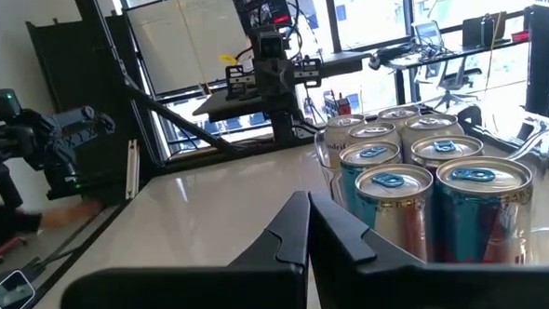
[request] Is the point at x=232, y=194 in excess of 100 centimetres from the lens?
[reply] No.
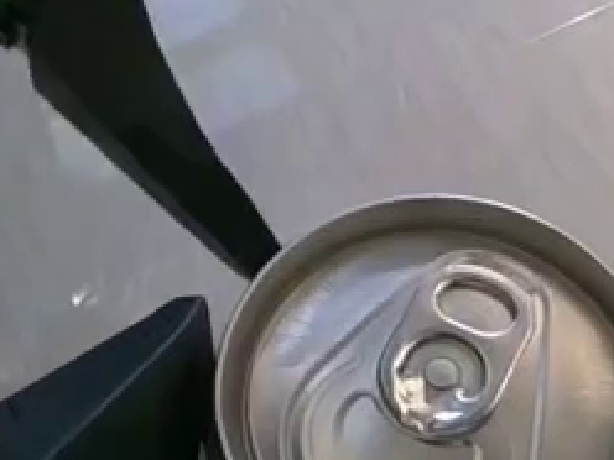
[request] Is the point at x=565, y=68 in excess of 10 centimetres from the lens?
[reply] Yes.
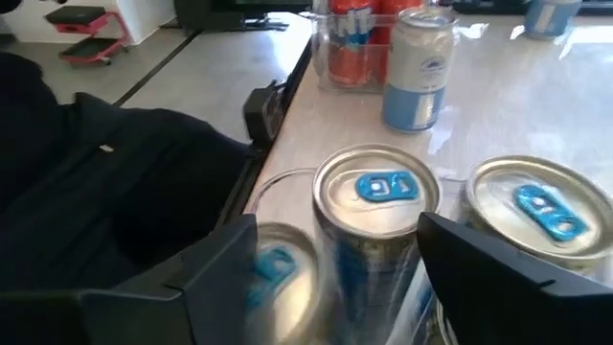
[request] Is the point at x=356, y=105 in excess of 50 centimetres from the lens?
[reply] No.
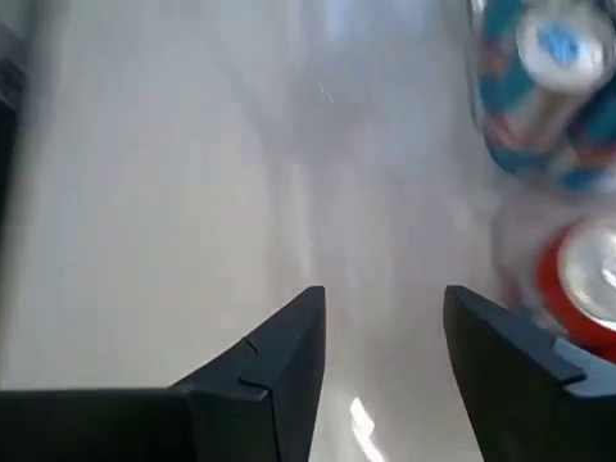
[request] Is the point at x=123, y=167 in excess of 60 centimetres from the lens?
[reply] No.
